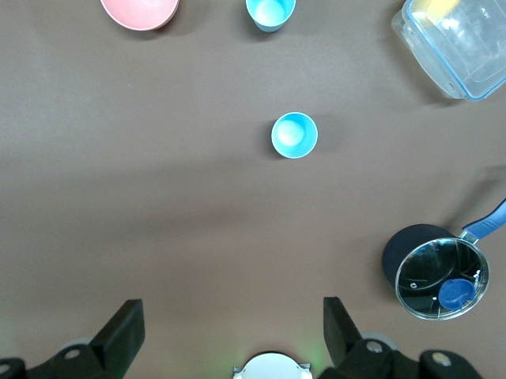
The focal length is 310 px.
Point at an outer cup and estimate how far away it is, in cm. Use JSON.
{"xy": [269, 15], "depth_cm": 52.6}
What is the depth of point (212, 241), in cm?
64.9
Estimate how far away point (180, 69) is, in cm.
56.5
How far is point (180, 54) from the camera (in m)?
0.559
